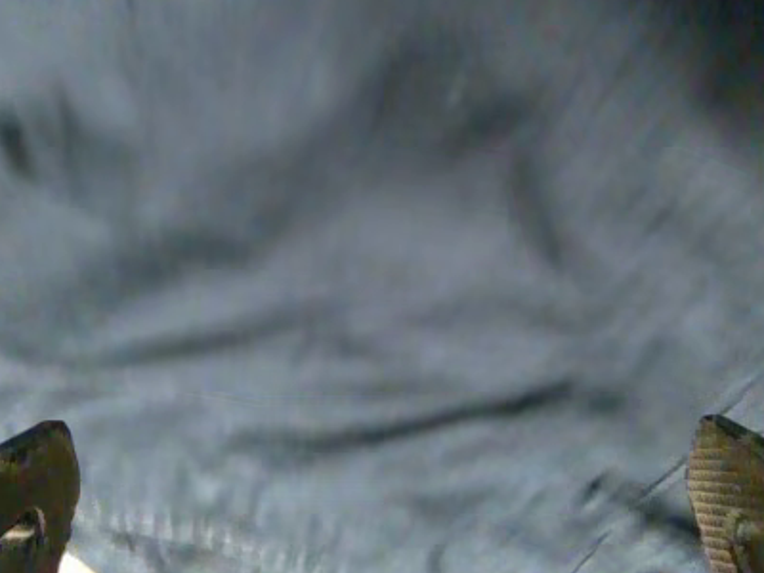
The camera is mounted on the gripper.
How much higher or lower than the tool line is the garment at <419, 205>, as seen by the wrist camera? Up by 0.3 in.
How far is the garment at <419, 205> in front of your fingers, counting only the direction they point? Roughly 3.8 in.
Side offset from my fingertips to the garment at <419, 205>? Right by 0.4 in.
